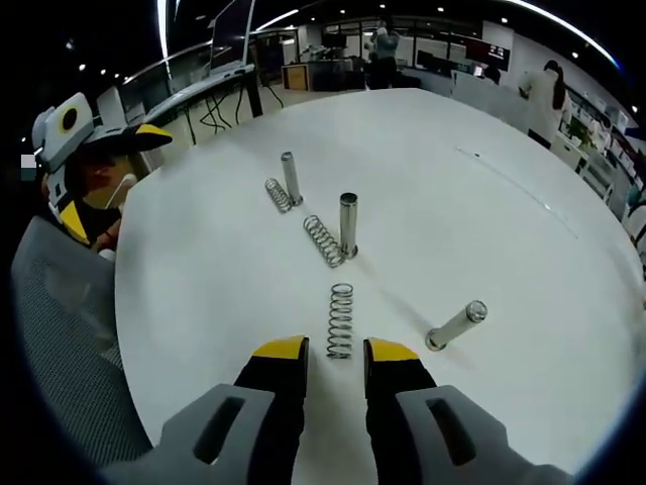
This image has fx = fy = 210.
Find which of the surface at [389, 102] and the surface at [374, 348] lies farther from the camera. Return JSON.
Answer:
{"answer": "surface at [389, 102]"}
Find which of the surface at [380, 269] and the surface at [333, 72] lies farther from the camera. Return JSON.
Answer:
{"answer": "surface at [333, 72]"}
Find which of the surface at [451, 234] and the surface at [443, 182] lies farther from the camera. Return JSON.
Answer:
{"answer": "surface at [443, 182]"}
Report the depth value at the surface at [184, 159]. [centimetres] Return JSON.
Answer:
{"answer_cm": 35.9}
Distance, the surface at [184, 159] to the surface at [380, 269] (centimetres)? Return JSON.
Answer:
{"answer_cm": 45.8}
